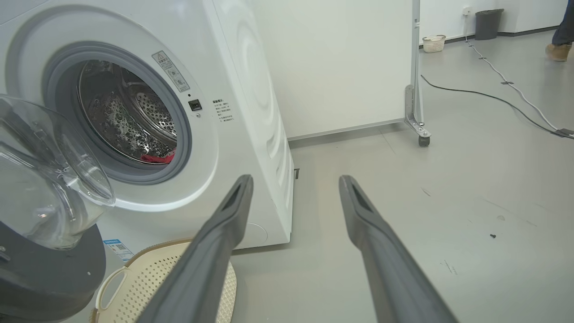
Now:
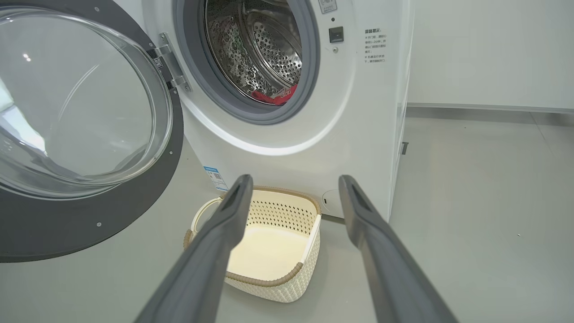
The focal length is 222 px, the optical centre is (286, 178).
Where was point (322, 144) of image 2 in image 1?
[212, 188]
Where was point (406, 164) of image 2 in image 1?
[301, 186]
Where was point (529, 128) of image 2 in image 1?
[379, 139]
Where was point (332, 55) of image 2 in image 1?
[196, 119]
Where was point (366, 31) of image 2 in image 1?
[213, 101]
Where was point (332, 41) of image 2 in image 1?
[193, 110]
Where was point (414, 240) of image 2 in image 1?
[314, 247]
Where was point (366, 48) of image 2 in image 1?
[218, 112]
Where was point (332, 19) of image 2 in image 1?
[189, 94]
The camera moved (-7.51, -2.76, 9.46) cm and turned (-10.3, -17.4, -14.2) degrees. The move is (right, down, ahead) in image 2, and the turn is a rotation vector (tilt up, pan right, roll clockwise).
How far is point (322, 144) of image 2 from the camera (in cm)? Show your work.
In image 1: (212, 188)
Lens distortion: small
Without the rotation = (212, 188) rotated by (10.3, 17.4, 14.2) degrees = (286, 139)
Parallax in x = 286 - 322 = -36 px
Pixels from centre = 286 - 286 = 0 px
Depth = (focal length × move right - pixels from centre × move ahead) / parallax = (222 × (-7.51) - 0 × 9.46) / (-36) = (-1667.22 - 0) / (-36) = -1667.22 / (-36) = 46.3 cm
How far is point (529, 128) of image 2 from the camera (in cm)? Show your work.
In image 1: (379, 139)
Lens distortion: too large to triangulate
Depth ≈ 76.4 cm
